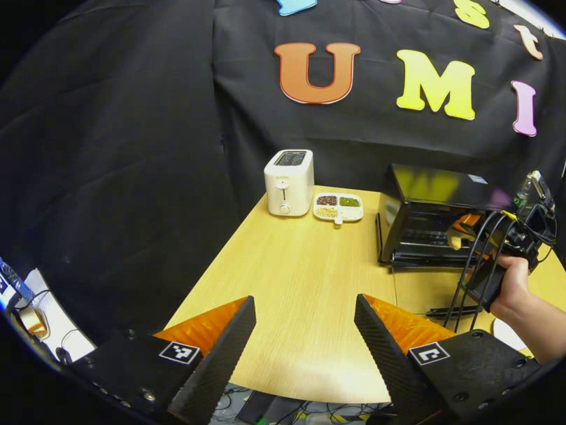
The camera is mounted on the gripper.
pixel column 176, row 266 camera range (cm):
75
measured depth of pixel column 370, row 124 (cm):
73
pixel column 180, row 164 depth (from camera) (cm):
67
camera-to-pixel column 285, row 262 distance (cm):
49
distance between pixel column 176, row 266 and pixel column 370, row 124 (cm):
94
3D distance between pixel column 135, row 188 and pixel column 285, row 262 (cm):
50
